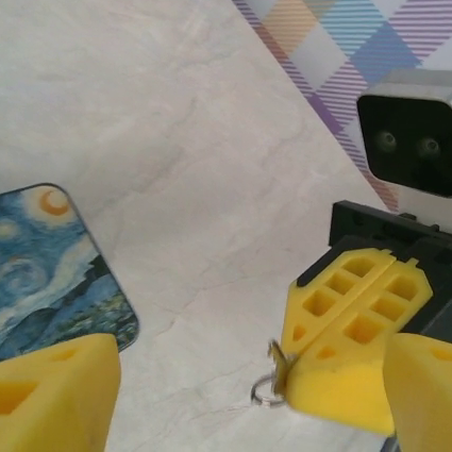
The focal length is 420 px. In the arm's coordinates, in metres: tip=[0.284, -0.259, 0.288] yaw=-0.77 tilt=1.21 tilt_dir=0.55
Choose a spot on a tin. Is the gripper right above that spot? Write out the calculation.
Tin: at (0, 272)
Where the gripper would land: below the image
Gap right in the image ≈ -0.056 m
Gap up in the image ≈ 0.092 m
Image right, in the arm's axes = (cos(yaw), sin(yaw)) = (cos(-0.77), sin(-0.77)) = (0.718, -0.696)
Image up, in the arm's axes = (-sin(yaw), cos(yaw)) = (0.696, 0.718)
Move = gap right · image right + gap up · image up = -0.056 · (0.718, -0.696) + 0.092 · (0.696, 0.718) = (0.024, 0.105) m
Target = tip + move = (0.284, -0.259) + (0.024, 0.105) = (0.308, -0.154) m
Length of the move = √(0.024² + 0.105²) = 0.108 m
Lined up (within 0.02 m)? 0.108 ≥ 0.02, so no
